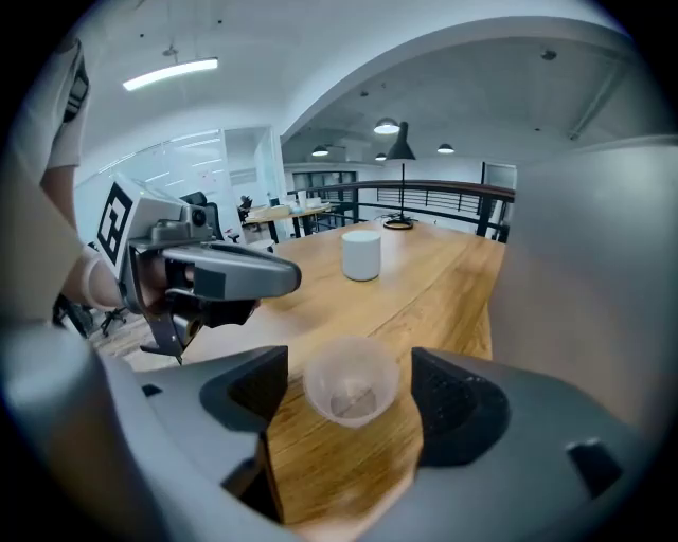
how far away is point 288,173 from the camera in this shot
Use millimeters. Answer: The camera sees point 288,173 at a depth of 5417 millimeters.
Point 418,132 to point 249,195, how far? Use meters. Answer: Going straight from point 418,132 to point 249,195 covers 6.316 meters.
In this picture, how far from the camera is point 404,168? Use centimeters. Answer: From the lens, point 404,168 is about 69.2 centimeters away.
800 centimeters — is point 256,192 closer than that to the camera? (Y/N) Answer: Y
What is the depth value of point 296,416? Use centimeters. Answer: From where the picture was taken, point 296,416 is about 12.9 centimeters away.
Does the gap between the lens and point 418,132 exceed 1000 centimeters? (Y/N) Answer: N
